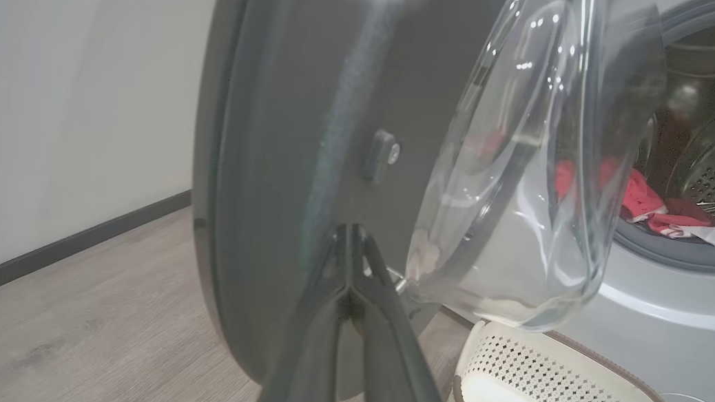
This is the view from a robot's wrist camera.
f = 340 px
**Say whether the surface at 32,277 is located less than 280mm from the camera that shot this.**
No

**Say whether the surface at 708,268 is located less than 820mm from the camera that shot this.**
Yes

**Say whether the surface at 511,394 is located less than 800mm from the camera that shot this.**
Yes

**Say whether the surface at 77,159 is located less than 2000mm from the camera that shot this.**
Yes

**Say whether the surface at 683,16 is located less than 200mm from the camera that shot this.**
No

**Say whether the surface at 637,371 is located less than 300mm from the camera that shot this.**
No

